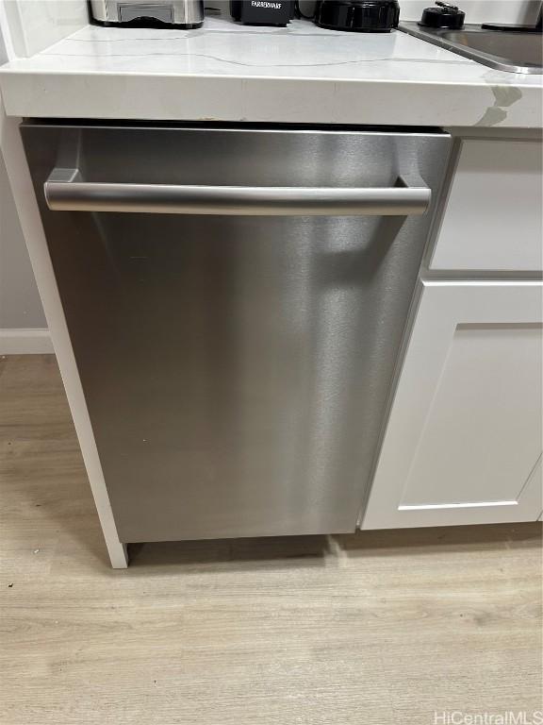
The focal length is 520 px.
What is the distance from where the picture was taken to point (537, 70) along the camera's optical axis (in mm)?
597

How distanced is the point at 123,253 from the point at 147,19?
0.44 metres

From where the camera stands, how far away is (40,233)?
0.63 meters

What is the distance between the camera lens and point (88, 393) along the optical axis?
2.44 feet

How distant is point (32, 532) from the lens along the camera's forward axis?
1.12 meters

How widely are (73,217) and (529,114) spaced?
1.69ft

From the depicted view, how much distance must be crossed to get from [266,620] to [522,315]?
0.72 m

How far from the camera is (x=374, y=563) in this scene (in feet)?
3.65

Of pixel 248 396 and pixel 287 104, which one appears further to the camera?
pixel 248 396

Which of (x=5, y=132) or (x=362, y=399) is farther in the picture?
(x=362, y=399)

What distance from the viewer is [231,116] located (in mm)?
551

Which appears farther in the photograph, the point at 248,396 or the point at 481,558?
the point at 481,558

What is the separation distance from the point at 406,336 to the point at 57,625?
822 mm

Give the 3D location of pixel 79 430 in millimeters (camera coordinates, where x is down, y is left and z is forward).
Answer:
(106, 297, 811)

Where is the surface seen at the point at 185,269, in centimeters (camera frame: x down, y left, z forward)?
(-11, 10, 63)

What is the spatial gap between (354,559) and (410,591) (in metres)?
0.13

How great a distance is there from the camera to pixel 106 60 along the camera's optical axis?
579 millimetres

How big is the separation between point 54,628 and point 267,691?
407 mm

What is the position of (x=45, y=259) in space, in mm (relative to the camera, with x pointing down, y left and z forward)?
(-127, 278, 646)

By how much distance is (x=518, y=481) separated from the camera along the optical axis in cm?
97

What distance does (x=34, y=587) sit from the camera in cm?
103

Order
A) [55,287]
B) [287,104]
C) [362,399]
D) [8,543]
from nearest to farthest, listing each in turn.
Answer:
[287,104]
[55,287]
[362,399]
[8,543]

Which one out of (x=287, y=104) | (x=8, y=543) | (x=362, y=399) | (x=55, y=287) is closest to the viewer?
(x=287, y=104)
